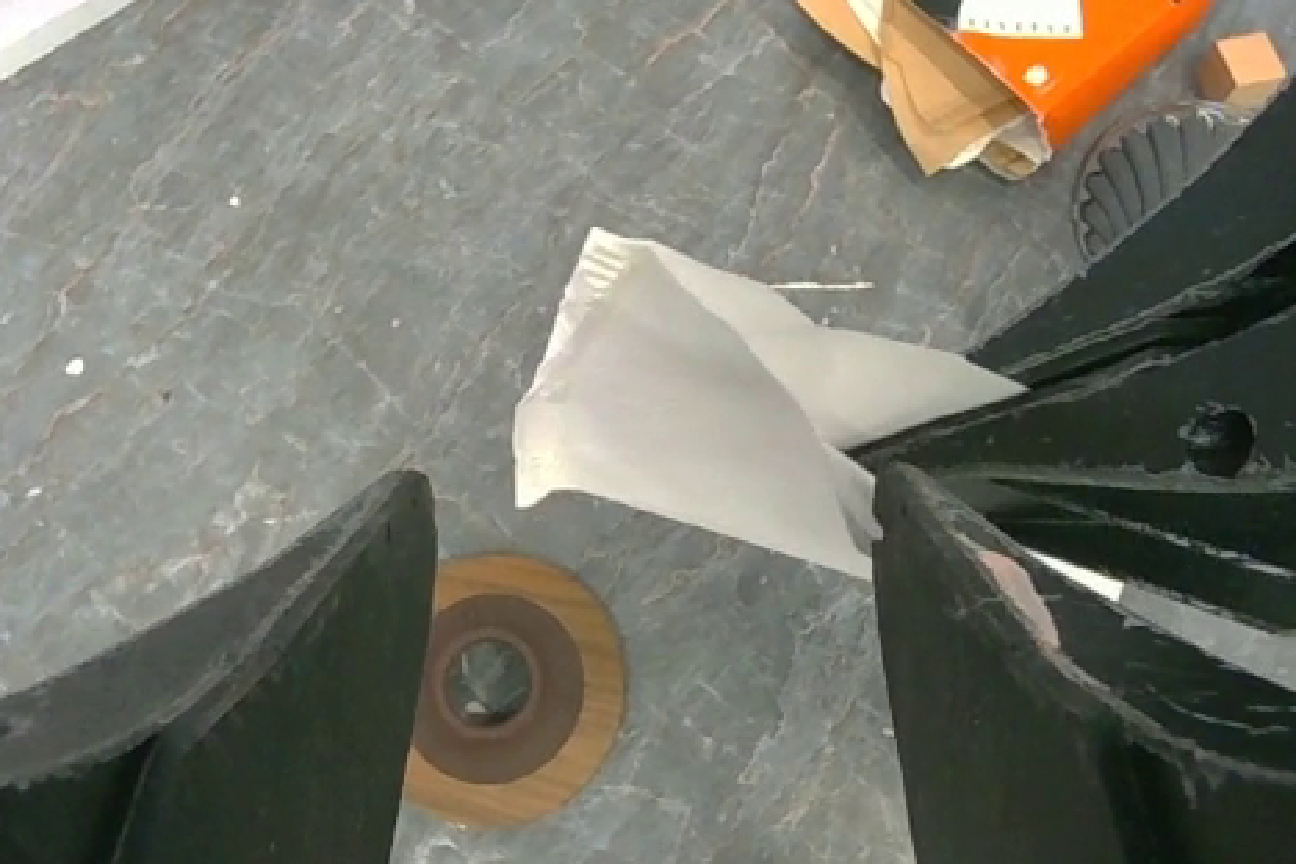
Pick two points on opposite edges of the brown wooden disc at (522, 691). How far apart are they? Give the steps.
True span: about 9.6 cm
Edge pixels: (502, 823), (543, 561)
Span in the image = sqrt((543 - 502)^2 + (823 - 561)^2) = 265 px
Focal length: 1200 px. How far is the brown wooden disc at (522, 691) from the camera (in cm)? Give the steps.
Distance = focal length * true span / span in the image = 1200 * 9.6 / 265 = 43.5 cm
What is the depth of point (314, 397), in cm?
50.3
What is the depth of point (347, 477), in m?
0.49
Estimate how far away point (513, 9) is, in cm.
57.4
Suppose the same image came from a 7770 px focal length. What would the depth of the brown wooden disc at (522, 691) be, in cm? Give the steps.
Distance = focal length * true span / span in the image = 7770 * 9.6 / 265 = 281.5 cm
